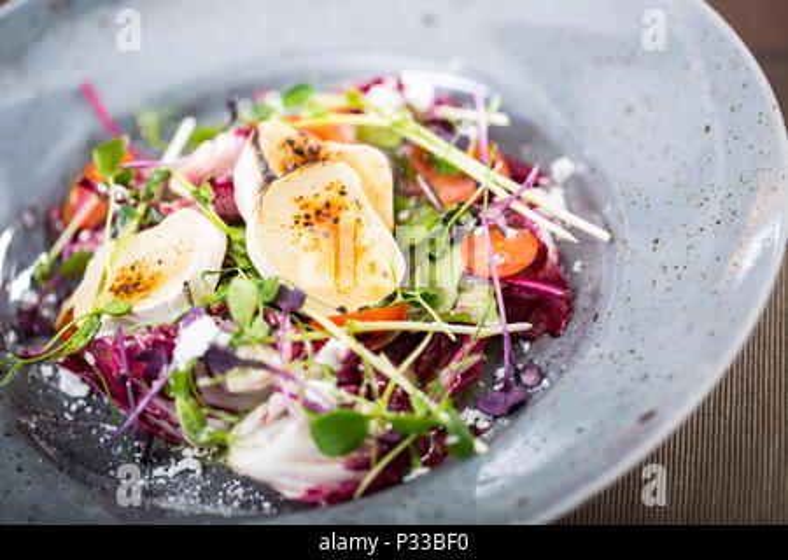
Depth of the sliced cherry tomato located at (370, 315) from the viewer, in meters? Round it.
Maybe 0.36 m.
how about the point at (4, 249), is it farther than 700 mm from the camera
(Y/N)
N
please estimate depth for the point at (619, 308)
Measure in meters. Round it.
It's roughly 0.35 m from the lens.
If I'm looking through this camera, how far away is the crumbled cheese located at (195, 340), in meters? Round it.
0.34 m, roughly.
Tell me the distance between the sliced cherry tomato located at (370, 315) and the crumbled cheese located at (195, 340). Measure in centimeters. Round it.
That's roughly 6 cm.
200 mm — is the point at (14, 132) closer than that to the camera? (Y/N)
N
